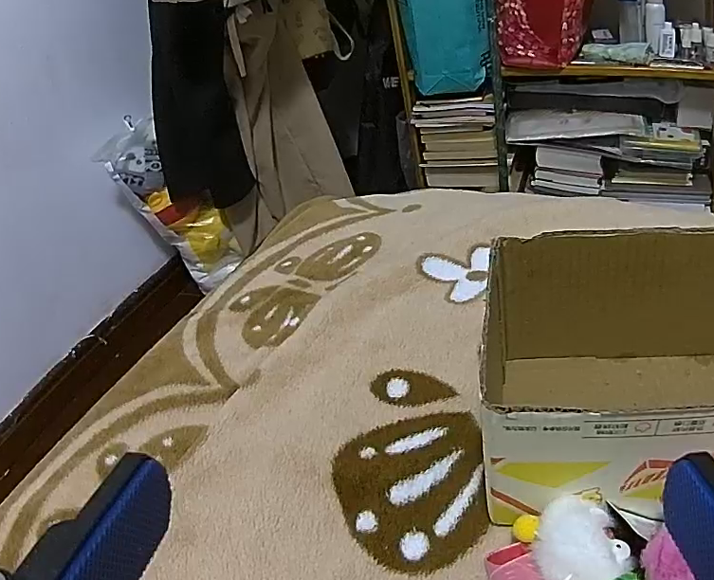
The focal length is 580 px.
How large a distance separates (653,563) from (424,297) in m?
0.32

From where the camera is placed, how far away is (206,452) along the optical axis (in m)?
0.40

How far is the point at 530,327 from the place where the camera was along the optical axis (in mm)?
396

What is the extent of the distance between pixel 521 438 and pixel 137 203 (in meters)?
1.16

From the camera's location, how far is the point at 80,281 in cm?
121.4

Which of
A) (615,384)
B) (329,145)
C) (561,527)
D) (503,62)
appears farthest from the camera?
(329,145)

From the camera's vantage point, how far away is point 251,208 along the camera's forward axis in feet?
4.24

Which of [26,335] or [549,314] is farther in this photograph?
[26,335]

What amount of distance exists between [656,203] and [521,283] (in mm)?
963

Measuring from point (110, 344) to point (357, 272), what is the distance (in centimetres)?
93.5

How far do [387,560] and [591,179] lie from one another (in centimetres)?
106.3

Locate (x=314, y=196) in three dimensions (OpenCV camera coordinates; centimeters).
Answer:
(-9.7, -20.8, 129.8)

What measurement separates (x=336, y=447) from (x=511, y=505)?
0.13 meters

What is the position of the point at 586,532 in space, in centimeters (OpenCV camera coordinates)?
(11.4, 12.4, 26.2)

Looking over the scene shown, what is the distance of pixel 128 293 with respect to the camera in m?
1.34

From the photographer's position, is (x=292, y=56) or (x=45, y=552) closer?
(x=45, y=552)

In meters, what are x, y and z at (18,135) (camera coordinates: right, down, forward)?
(-0.698, -0.309, 1.023)

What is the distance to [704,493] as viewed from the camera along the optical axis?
8.3 cm

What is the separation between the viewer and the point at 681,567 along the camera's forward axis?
20.9cm

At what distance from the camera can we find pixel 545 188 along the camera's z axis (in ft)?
4.02

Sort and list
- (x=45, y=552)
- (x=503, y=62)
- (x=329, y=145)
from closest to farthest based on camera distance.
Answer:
(x=45, y=552)
(x=503, y=62)
(x=329, y=145)

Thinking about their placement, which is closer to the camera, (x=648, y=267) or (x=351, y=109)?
(x=648, y=267)

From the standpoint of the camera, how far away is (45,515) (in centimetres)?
39.1
